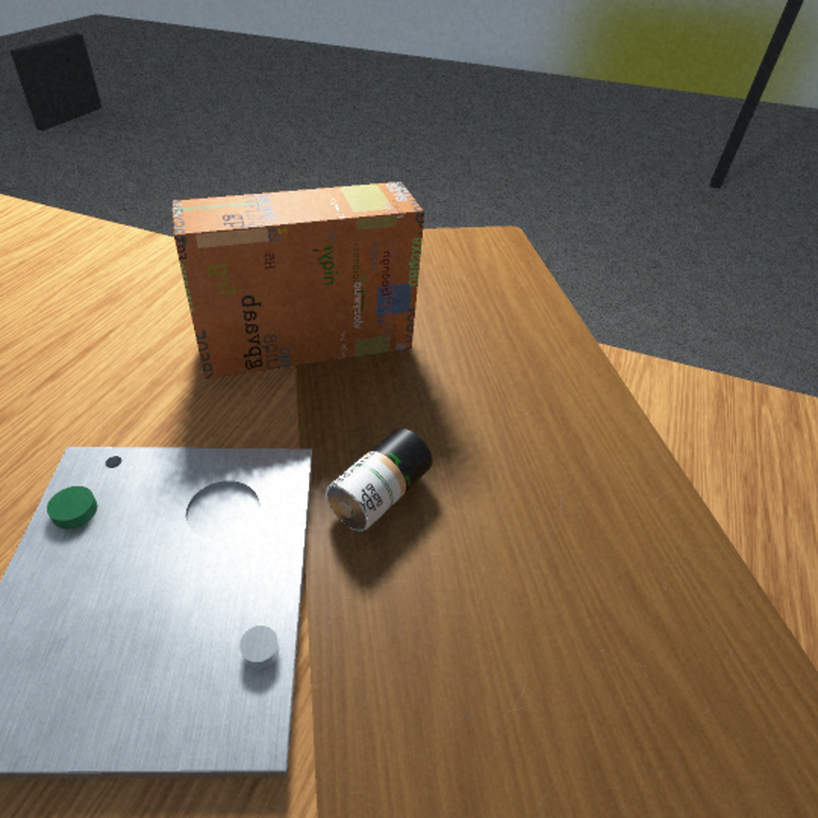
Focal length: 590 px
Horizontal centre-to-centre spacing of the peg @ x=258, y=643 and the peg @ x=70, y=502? 5.6 inches
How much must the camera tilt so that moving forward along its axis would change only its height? 47 degrees
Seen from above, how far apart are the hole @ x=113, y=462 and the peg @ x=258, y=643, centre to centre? 6.3 inches
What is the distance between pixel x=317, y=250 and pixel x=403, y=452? 5.9 inches
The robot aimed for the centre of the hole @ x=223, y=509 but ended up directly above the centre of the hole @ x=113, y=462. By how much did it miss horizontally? 3.2 inches
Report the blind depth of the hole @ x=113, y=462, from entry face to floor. 0.3 inches
